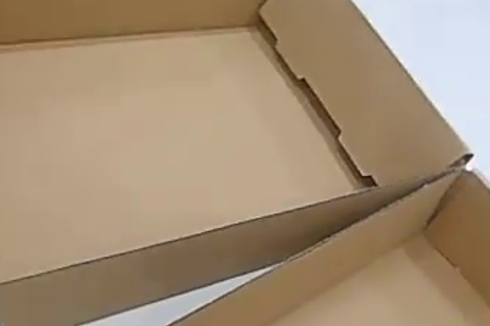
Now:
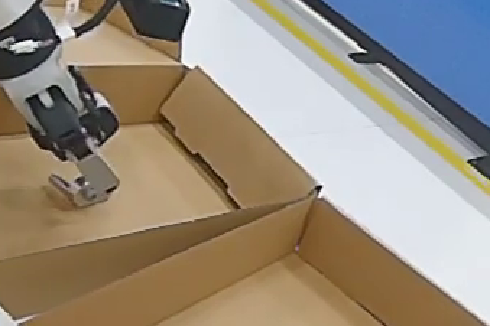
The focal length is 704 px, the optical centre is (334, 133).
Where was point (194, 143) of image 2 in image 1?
[299, 64]
